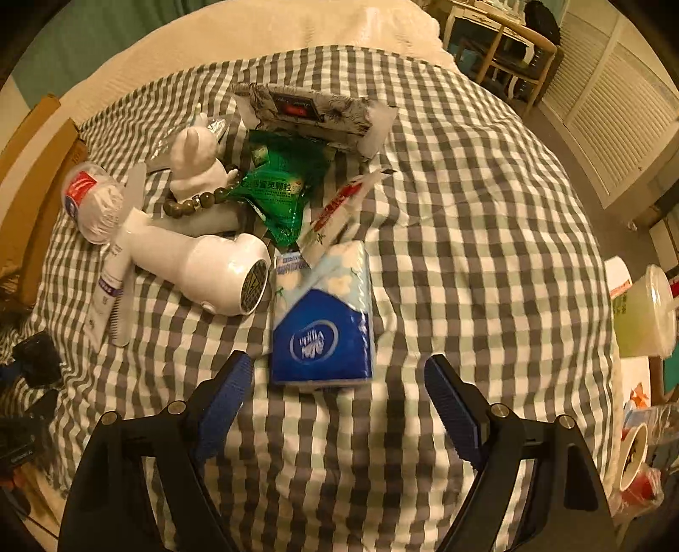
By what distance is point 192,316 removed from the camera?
0.466 feet

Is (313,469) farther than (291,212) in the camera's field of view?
No

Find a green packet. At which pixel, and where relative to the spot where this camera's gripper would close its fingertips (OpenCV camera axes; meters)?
(275, 191), offset (-0.041, -0.094, 0.023)

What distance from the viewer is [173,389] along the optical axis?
0.418ft

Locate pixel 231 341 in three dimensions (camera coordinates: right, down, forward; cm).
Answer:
(-6.2, 3.3, 13.8)

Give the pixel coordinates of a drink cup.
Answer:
(645, 314)

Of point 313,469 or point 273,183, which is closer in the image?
point 313,469

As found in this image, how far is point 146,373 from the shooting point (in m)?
0.132

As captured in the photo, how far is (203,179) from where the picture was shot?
15.8 centimetres

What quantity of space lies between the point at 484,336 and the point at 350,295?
0.081 meters

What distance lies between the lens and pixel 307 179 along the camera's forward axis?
0.159 m

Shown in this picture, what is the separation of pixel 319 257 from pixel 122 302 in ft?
0.500

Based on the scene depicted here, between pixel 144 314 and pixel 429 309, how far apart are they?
0.184 m

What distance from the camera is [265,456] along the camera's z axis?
0.381 feet

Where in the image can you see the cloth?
(467, 238)

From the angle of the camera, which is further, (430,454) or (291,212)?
(291,212)

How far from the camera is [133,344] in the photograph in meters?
0.138

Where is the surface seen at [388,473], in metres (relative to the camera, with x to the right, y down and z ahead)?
(0.026, 0.103, 0.112)

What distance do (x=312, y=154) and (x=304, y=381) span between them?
14.0 cm

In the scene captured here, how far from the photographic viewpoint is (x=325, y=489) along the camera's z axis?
0.111 meters
